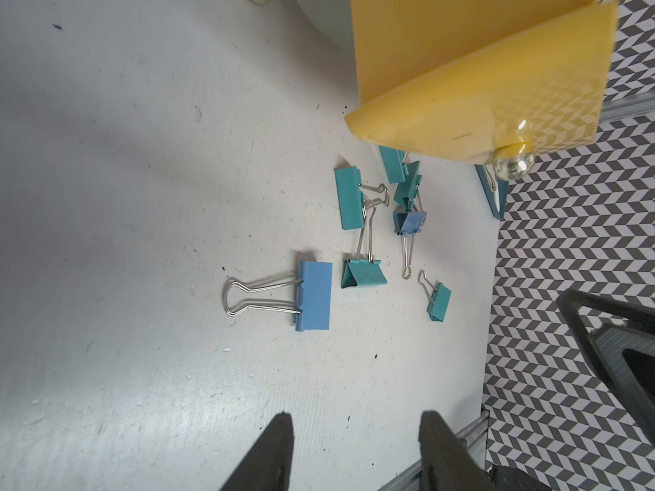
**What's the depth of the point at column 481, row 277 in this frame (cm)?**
Close to 63.7 centimetres.

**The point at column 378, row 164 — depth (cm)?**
Approximately 31.6 centimetres.

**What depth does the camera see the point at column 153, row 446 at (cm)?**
Around 15.4 centimetres.

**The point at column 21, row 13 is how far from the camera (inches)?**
The point at column 21, row 13 sits about 4.9 inches away.

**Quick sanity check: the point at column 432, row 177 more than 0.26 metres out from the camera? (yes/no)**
yes

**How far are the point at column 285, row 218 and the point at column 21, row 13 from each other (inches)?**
It's about 5.9 inches.

